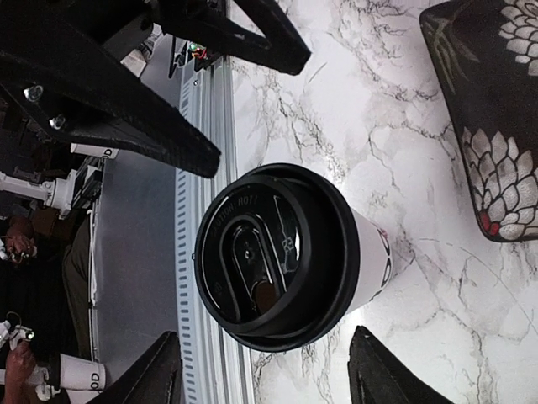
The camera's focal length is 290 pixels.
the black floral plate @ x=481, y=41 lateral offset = Right by 16.9 centimeters.
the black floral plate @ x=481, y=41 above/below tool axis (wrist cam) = Up by 12.9 centimeters.
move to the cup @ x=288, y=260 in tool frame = Right by 0.9 centimeters, up by 2.0 centimeters, forward by 2.5 centimeters.
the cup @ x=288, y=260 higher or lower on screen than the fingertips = Higher.
